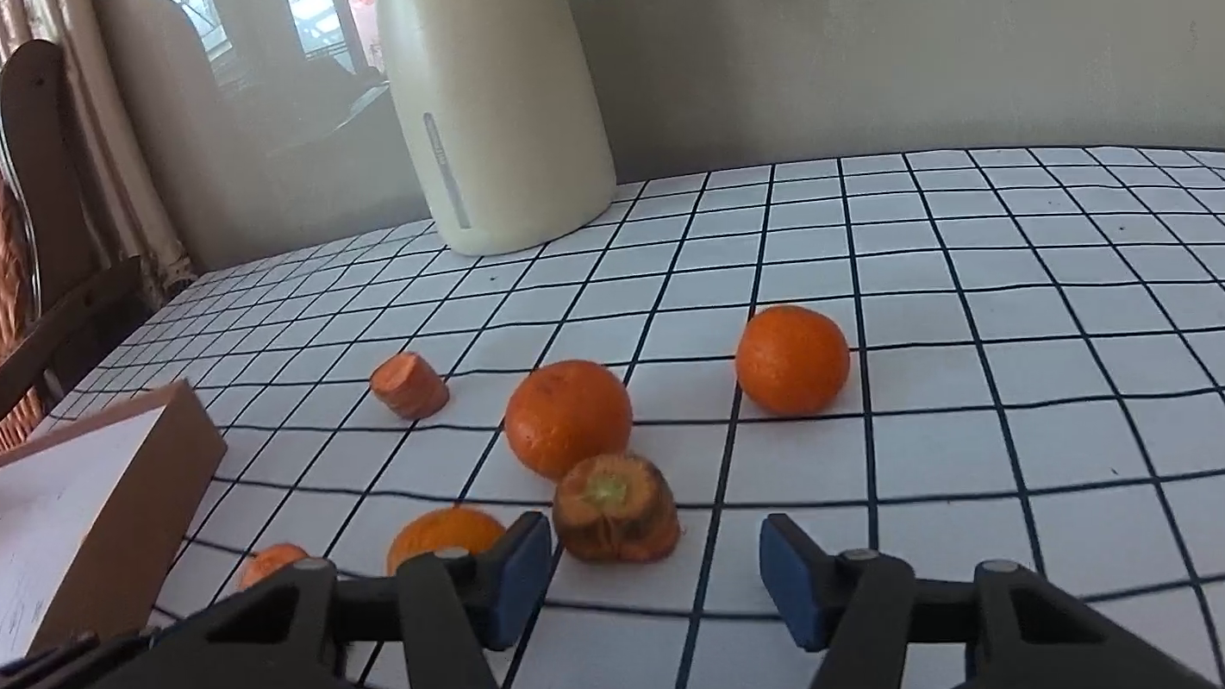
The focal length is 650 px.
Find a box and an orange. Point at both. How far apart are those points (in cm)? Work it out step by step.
Box: at (137, 491), depth ≈ 20.9 cm
Orange: at (568, 414), depth ≈ 20.0 cm
Difference in the image plane ≈ 20.2 cm
Depth difference = 20.9 − 20.0 = 0.9 cm
Distance = √(difference in the image plane² + depth difference²) = √(20.2² + 0.9²) = 20.2 cm
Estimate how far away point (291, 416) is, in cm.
30.2
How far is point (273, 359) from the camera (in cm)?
36.9
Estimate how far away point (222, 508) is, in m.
0.248
